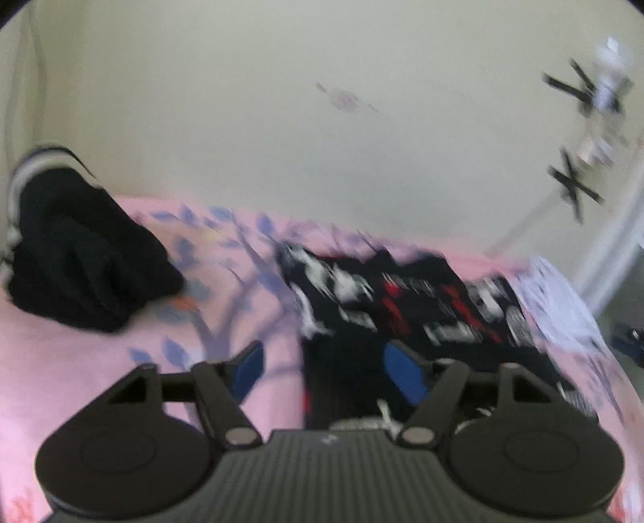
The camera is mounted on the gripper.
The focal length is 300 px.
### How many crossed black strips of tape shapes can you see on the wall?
Two

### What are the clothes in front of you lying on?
They are on a pink sheet with a bluish-purple leaf and branch pattern.

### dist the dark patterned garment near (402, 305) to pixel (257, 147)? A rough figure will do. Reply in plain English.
Roughly 295mm.

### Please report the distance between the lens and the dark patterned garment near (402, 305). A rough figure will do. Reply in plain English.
It's about 324mm away.

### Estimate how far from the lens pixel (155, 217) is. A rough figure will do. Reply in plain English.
383mm from the camera.

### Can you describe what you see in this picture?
Your gripper is in front of a pink patterned sheet with a black garment printed in white and red, a bundled black cloth on the left and some white fabric on the right, against a pale wall.

